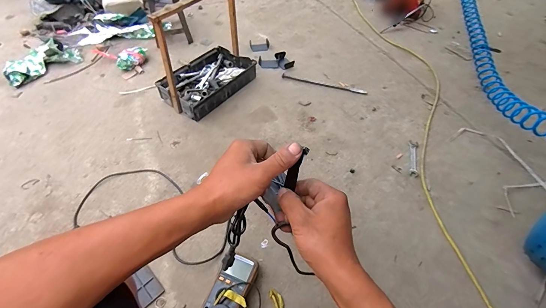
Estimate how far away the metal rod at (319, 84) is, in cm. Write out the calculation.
Edges: (282, 75), (368, 93)
Physical span across the view ≈ 35.0 cm
Apparent span = √((368 - 282)² + (93 - 75)²) = 88 px
Focal length ≈ 290 px
Distance = focal length · physical span / apparent span = 290 · 35.0 / 88 = 115.3 cm
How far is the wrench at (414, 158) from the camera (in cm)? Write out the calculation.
Edges: (413, 142), (414, 176)
Physical span across the view ≈ 11.1 cm
Apparent span = √((414 - 413)² + (176 - 142)²) = 34 px
Distance = focal length · physical span / apparent span = 290 · 11.1 / 34 = 94.7 cm
